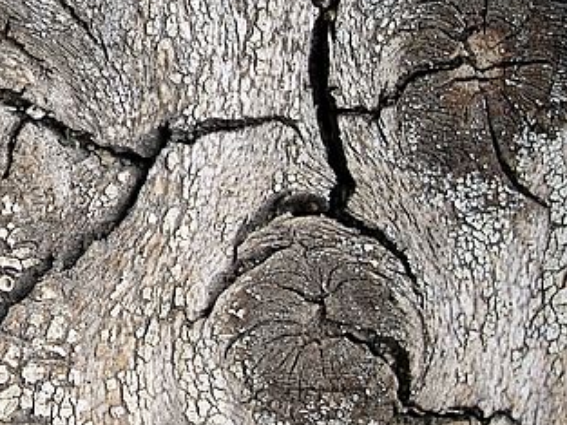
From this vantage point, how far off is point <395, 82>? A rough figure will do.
306 mm
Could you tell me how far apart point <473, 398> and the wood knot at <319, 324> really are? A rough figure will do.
25 mm
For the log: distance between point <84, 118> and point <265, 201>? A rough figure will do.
28 mm
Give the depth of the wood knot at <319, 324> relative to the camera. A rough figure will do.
303 mm
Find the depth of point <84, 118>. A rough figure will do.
304 mm
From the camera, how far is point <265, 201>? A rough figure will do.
304 mm
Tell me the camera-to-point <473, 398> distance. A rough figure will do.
308 mm
